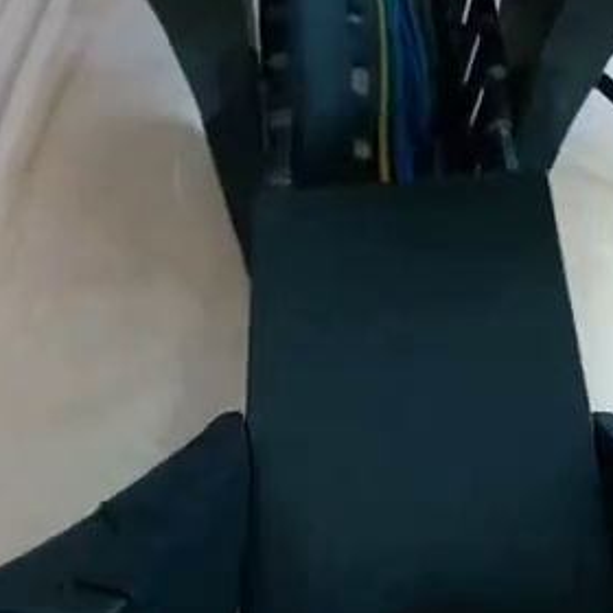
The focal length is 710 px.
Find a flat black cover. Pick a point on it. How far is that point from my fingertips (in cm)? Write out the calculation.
Where the fingertips would meet: at (446, 457), depth ≈ 10.9 cm
Flat black cover: at (412, 382), depth ≈ 9.6 cm
Forward = object depth − fingertip depth = 9.6 − 10.9 = -1.3 cm
Right of the fingertips ≈ -0.6 cm
Down from the fingertips ≈ -1.2 cm
Straight-line distance = √(forward² + right² + down²) = √((-1.3)² + (-0.6)² + (-1.2)²) = 1.9 cm
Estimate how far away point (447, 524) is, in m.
0.09
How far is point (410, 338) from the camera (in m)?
0.10
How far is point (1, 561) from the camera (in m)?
0.13
